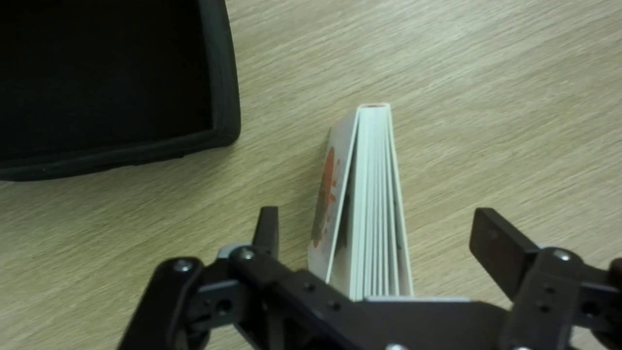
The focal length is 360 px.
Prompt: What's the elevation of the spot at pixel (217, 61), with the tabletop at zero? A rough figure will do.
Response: 55 millimeters.

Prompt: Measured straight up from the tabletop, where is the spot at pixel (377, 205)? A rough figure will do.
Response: 102 millimeters.

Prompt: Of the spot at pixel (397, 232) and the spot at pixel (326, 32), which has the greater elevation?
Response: The spot at pixel (397, 232).

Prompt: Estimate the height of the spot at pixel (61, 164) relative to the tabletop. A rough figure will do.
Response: 65 millimeters.

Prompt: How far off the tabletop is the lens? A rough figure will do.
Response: 242 millimeters.

